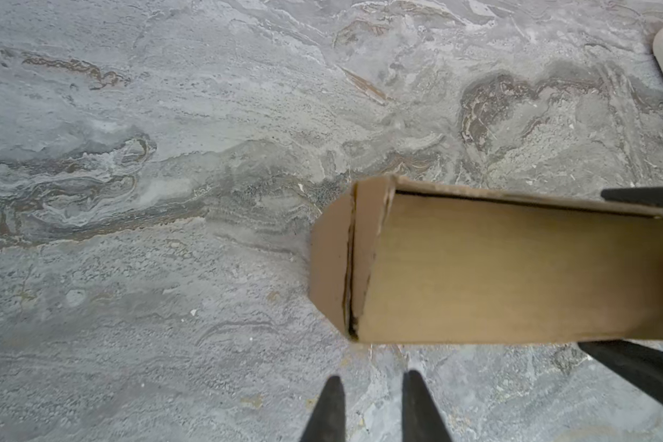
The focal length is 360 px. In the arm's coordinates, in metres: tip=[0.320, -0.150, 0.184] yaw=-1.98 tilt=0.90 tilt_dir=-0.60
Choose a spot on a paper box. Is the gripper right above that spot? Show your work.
Paper box: pixel (510, 272)
Going straight down, the gripper lands at: (308, 371)
Offset right in the picture ≈ 0.060 m
Offset up in the picture ≈ 0.036 m
Picture right, in the arm's axes = (cos(yaw), sin(yaw)) = (cos(-1.98), sin(-1.98)) = (-0.398, -0.917)
Picture up, in the arm's axes = (-sin(yaw), cos(yaw)) = (0.917, -0.398)
Move = offset right · picture right + offset up · picture up = 0.060 · (-0.398, -0.917) + 0.036 · (0.917, -0.398) = (0.009, -0.069) m
Goal = tip + move = (0.320, -0.150) + (0.009, -0.069) = (0.329, -0.219) m
Length of the move = √(0.009² + (-0.069)²) = 0.070 m
Lined up (within 0.02 m)? 0.070 ≥ 0.02, so no
